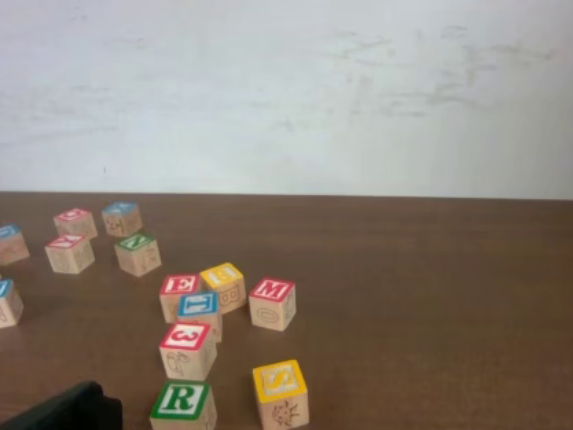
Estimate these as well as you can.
**Please work out how wide the yellow block near column 279, row 379 is. Give it in meters.**
~0.029m.

